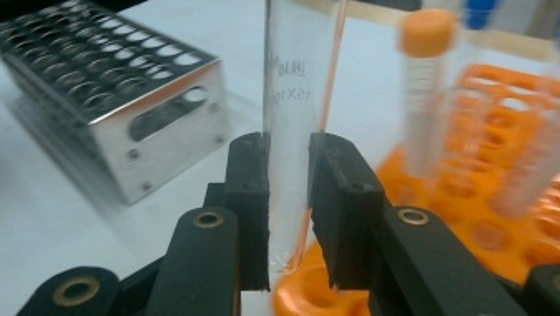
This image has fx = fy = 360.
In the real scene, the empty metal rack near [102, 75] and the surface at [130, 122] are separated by 0.051 m, point to point.
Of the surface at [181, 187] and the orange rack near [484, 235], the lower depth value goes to the orange rack near [484, 235].
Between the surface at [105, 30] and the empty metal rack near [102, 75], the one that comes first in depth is the empty metal rack near [102, 75].
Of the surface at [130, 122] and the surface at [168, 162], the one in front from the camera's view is the surface at [130, 122].
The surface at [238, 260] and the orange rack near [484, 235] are 0.145 m apart.
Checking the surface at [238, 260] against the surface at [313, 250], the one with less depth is the surface at [238, 260].
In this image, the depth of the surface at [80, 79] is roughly 0.249 m.
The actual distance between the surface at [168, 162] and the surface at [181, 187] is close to 0.021 m.
